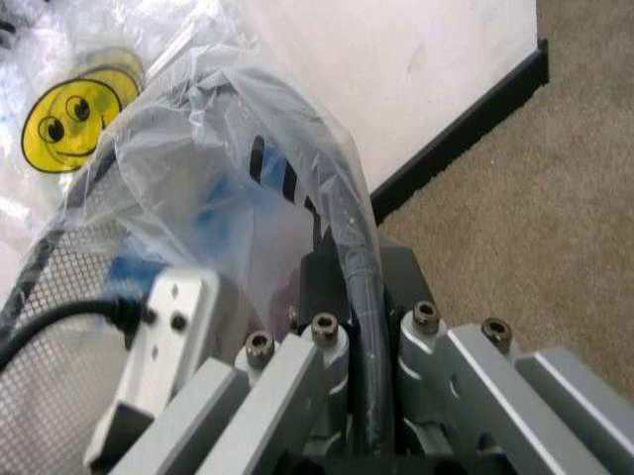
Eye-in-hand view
- the point at x=503, y=281 further from lens than the point at x=428, y=306
Return JSON.
- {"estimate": true}
- What's the depth of the point at x=484, y=108 in this frame? Measure in centimeters. Return JSON.
- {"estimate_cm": 49.5}
- Which has more distance from the camera: the point at x=466, y=191 or the point at x=605, y=303? Return JSON.
- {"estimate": "point at x=466, y=191"}
